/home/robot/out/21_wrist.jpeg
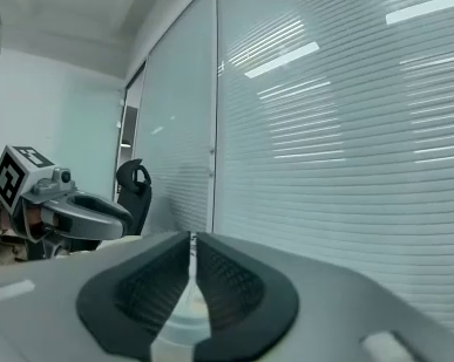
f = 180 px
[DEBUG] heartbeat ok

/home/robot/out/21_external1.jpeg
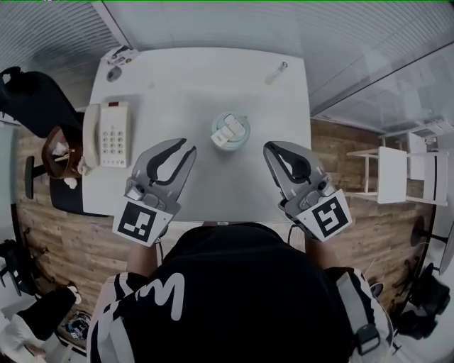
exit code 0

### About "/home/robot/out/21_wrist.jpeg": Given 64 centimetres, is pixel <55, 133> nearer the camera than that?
No.

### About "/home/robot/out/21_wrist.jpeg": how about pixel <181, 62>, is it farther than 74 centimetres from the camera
Yes.

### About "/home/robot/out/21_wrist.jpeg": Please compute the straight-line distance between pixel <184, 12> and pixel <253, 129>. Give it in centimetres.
123.6 centimetres.

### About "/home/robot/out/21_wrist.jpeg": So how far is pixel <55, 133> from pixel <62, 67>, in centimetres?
95.1 centimetres.

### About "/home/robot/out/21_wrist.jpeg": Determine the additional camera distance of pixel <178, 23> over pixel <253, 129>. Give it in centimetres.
43.5 centimetres.

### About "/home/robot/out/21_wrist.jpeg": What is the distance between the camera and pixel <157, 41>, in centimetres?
128.4 centimetres.

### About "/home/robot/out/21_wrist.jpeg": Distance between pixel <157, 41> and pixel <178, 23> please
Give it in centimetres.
37.8 centimetres.

